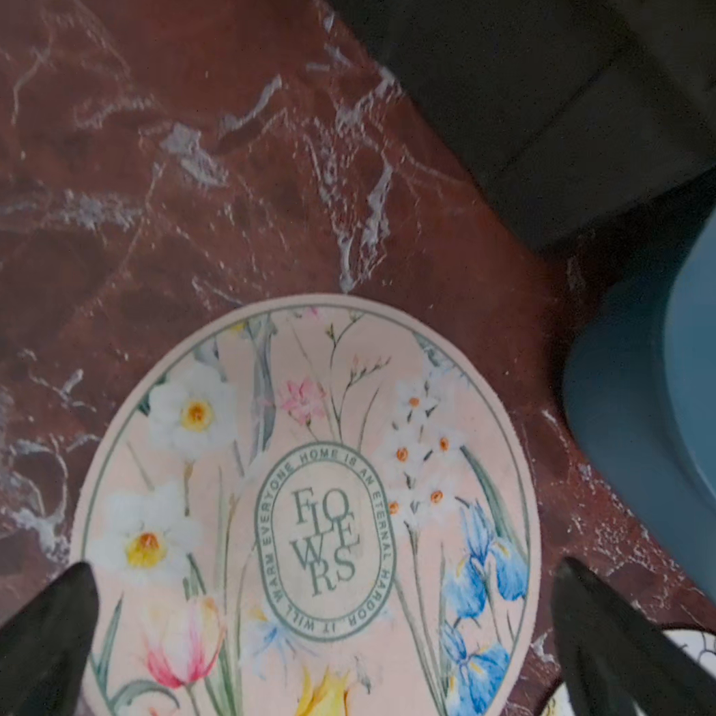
Input: how far to the pink flower coaster near column 306, row 514 from the fingertips
(in centimeters) Reply in plain English.
Output: Measured from the fingertips, the pink flower coaster near column 306, row 514 is 8.4 cm away.
